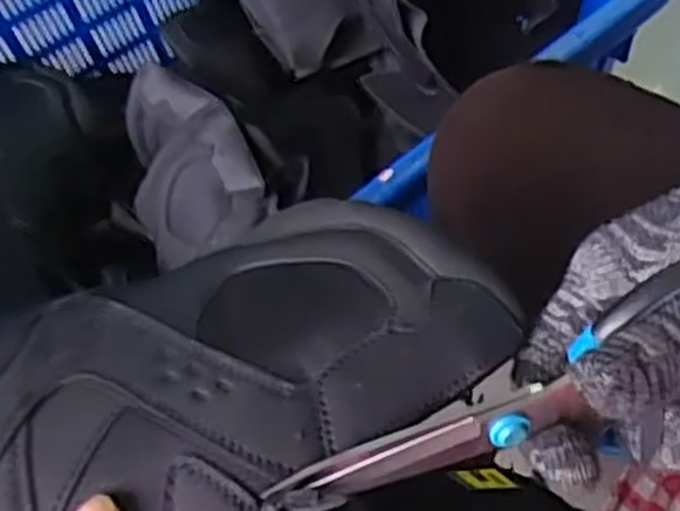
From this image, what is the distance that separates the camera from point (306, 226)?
0.339 meters

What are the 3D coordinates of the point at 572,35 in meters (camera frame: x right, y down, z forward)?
(0.161, -0.153, 0.599)

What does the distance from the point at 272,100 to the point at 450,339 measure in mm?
564

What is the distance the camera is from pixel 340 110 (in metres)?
0.805

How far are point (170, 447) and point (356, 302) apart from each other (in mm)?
73

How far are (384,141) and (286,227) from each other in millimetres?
466

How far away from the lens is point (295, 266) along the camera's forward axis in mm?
327

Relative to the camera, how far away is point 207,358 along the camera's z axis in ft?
0.998

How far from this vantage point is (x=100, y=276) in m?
0.760

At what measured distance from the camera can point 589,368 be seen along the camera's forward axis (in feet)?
0.799

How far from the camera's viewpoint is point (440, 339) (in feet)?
0.968

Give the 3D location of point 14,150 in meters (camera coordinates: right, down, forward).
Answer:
(-0.270, -0.089, 0.820)

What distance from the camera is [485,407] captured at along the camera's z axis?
0.923 feet

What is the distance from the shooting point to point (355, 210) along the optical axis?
0.334m

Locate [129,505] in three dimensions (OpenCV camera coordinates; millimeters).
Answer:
(-61, 75, 283)

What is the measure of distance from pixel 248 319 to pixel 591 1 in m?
0.554

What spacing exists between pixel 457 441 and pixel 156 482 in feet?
0.300
